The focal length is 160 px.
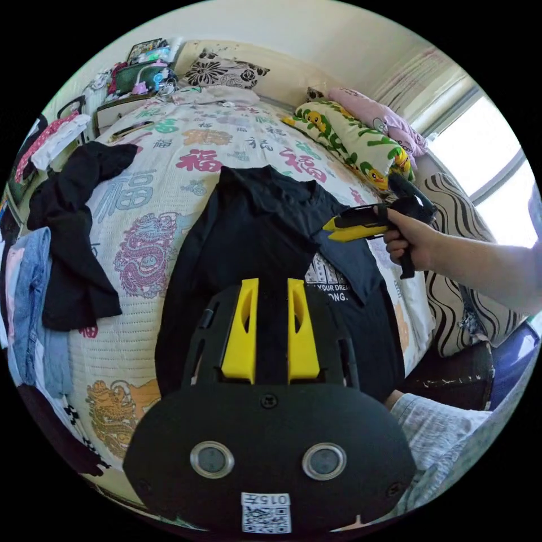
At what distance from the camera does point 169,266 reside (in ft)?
0.752

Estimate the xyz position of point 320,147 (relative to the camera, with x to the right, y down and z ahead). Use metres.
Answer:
(0.301, -0.805, 0.767)

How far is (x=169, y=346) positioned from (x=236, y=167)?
1.490ft

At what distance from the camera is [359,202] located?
0.620 m

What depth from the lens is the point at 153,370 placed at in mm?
168

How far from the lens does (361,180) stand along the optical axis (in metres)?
0.826

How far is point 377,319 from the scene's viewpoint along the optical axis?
0.358 metres

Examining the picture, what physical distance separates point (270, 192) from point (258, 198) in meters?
0.047

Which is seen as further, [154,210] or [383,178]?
[383,178]

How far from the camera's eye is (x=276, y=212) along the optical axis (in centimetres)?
34.4

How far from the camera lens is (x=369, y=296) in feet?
1.241

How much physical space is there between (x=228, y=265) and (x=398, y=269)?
0.639 meters

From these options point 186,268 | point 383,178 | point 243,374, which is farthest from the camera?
point 383,178

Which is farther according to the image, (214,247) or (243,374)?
(214,247)

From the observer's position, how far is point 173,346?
0.183 m

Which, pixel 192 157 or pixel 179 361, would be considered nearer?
pixel 179 361

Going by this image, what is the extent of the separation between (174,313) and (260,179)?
0.369m

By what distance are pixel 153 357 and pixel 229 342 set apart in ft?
0.670

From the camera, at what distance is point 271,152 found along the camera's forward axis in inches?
18.91

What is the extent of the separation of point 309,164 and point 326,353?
718 millimetres

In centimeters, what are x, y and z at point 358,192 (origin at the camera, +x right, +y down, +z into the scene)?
(44.5, -43.5, 68.0)

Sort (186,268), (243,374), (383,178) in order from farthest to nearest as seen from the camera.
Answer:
1. (383,178)
2. (186,268)
3. (243,374)

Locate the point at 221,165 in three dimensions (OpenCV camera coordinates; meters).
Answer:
(-0.142, -0.308, 0.361)
